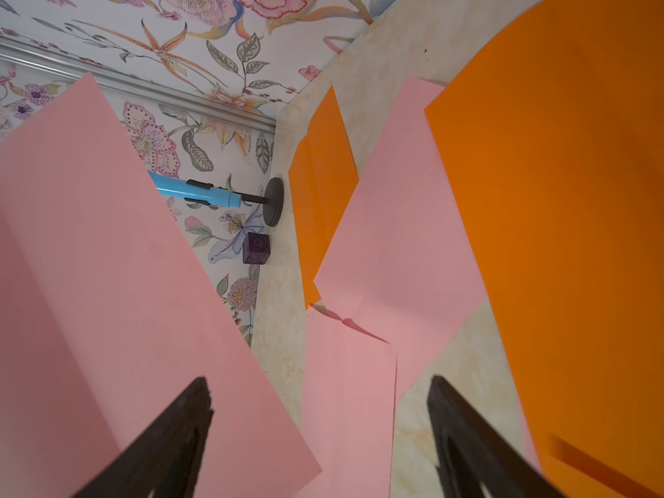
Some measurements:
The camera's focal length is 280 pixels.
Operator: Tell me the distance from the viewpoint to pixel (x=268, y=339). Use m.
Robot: It's about 0.639m away.
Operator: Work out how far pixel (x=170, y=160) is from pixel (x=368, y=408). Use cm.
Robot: Looks like 67.4cm.
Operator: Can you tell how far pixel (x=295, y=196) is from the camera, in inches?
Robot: 22.0in, roughly.
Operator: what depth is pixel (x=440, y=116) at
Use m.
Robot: Roughly 0.259m from the viewpoint.
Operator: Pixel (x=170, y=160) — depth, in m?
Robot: Around 0.665m.
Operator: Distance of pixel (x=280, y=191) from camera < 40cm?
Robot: nope
